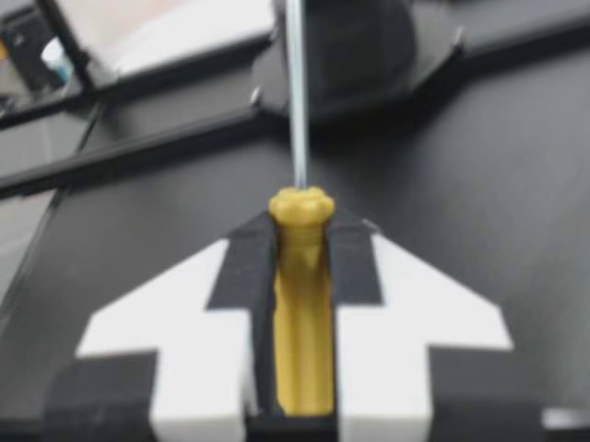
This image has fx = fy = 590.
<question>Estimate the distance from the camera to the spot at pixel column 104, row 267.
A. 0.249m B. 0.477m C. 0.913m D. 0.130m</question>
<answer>B.</answer>
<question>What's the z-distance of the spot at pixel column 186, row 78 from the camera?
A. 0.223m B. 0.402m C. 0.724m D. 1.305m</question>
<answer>C.</answer>
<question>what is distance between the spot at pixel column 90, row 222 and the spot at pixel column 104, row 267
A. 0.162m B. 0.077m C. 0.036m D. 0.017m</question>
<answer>B.</answer>
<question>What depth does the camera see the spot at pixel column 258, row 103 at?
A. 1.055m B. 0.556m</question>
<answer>B.</answer>
